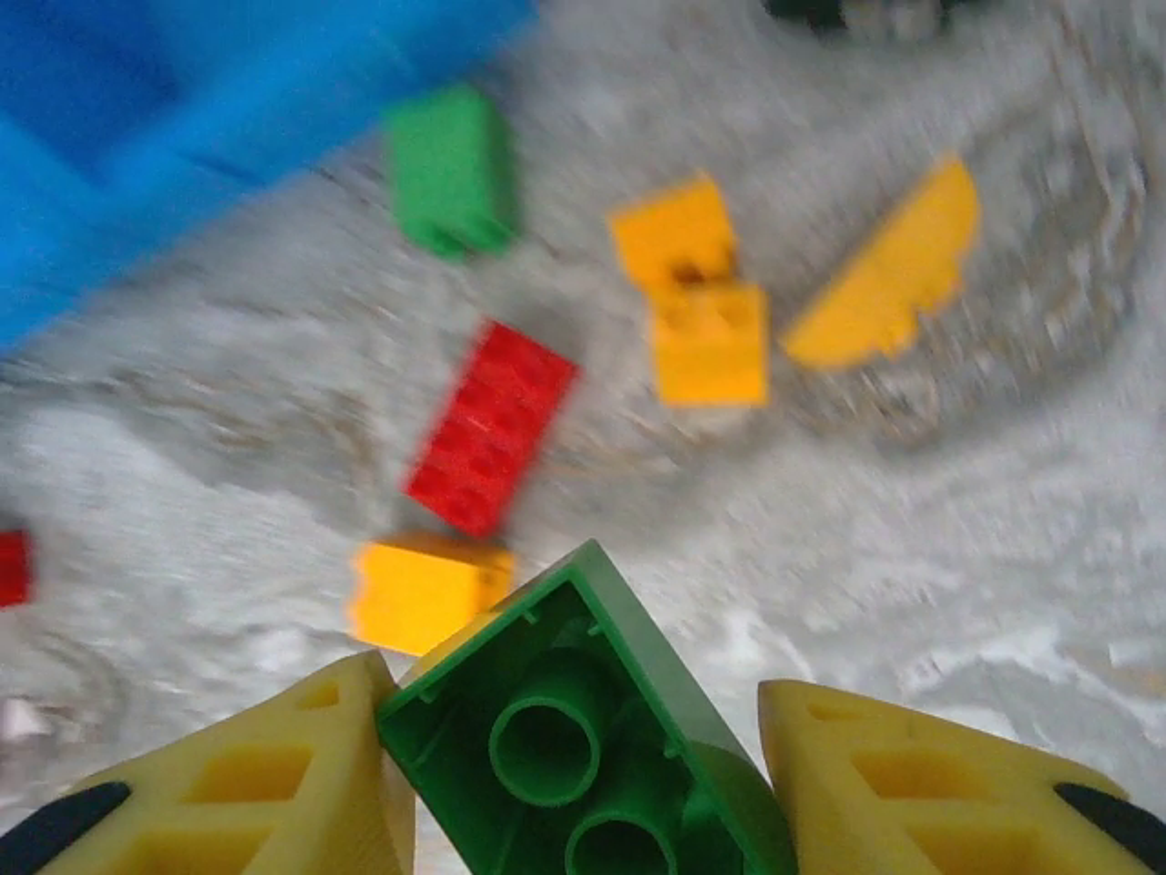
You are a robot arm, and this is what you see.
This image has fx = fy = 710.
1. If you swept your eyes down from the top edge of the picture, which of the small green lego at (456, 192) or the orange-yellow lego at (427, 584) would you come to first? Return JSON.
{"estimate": "the small green lego"}
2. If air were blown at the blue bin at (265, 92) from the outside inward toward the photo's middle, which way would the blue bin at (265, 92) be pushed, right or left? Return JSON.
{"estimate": "right"}
